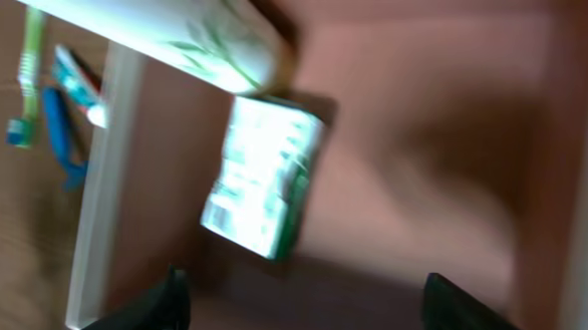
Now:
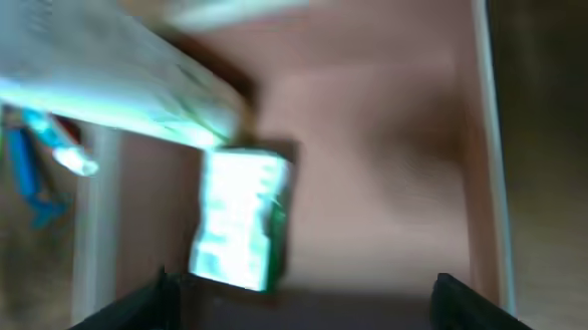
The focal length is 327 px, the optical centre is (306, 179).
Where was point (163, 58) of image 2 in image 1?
out of view
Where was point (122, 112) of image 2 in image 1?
[142, 33]
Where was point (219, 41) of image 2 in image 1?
out of view
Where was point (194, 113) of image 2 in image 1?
[225, 50]
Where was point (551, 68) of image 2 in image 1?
out of view
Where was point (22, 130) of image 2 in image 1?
[56, 91]
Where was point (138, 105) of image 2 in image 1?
[161, 26]
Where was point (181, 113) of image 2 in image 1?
[210, 47]
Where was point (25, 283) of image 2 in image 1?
[57, 245]
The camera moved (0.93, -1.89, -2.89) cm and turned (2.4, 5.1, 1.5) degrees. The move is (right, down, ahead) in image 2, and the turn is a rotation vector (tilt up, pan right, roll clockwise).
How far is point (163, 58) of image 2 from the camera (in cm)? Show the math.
Same point in image 1: out of view, so can't triangulate
Depth ≈ 15.8 cm
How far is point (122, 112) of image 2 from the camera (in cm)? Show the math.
Same point in image 1: (142, 33)
Lens distortion: small
Without the rotation = (142, 33) rotated by (-2.4, -5.1, -1.5) degrees = (103, 47)
Parallax in y = 47 - 112 = -65 px
Pixels from centre = 47 - 179 = -132 px
Depth = (focal length × move down - pixels from centre × move ahead) / parallax = (327 × (-1.89) - (-132) × (-2.89)) / (-65) = (-618.03 - 381.48) / (-65) = -999.51 / (-65) = 15.4 cm
